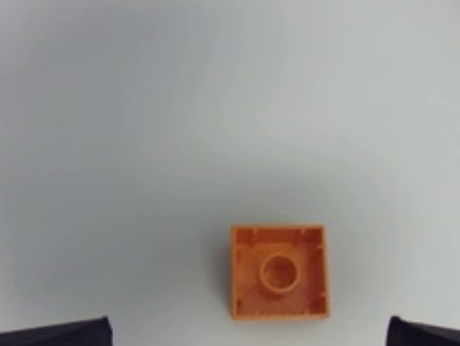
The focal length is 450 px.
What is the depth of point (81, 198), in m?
0.176
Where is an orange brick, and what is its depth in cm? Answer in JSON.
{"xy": [279, 289], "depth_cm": 14.4}
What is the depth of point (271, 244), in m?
0.157
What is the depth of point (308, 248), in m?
0.157
